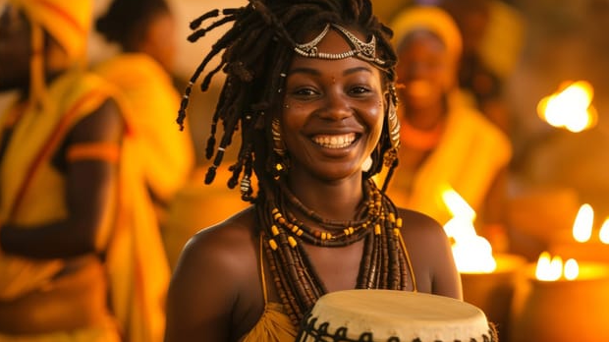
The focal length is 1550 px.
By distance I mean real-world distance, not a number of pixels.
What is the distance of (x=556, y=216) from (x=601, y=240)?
617cm

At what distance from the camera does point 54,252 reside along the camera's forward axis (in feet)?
22.1

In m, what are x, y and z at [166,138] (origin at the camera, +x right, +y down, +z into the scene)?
(-0.78, -0.19, 8.78)

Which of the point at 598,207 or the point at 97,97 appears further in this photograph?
the point at 598,207

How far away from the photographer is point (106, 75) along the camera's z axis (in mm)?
8830

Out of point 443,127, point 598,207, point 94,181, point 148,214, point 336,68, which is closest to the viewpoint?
point 336,68

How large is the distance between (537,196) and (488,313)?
23.8 ft

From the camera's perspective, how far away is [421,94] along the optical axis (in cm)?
1011

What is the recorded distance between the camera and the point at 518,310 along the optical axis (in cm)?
517

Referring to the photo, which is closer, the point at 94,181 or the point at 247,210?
the point at 247,210

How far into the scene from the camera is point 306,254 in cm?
364

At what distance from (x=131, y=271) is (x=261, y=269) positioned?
3.99 m

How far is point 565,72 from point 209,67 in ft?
14.4

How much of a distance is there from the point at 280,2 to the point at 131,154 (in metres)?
3.73

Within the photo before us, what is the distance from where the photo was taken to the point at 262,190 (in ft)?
12.4

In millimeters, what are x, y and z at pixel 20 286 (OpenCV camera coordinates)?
(-1239, 503, 6734)

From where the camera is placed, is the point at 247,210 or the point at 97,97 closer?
the point at 247,210

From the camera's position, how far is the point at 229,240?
141 inches

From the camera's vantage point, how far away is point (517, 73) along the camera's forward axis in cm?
1251

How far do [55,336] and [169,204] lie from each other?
1.50m

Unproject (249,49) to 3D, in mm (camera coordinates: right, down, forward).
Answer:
(-132, -288, 3664)

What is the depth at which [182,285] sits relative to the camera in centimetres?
356

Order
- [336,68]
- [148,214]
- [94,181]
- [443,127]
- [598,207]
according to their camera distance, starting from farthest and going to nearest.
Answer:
1. [598,207]
2. [443,127]
3. [148,214]
4. [94,181]
5. [336,68]
